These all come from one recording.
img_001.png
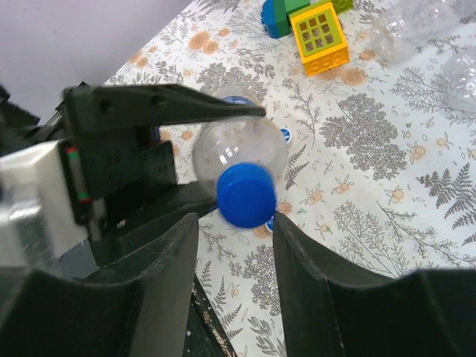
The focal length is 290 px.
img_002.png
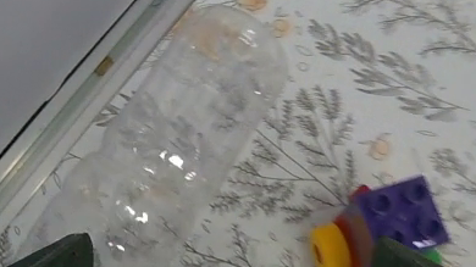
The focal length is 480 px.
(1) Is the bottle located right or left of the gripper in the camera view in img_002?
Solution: Left.
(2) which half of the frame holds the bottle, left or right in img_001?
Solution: Right.
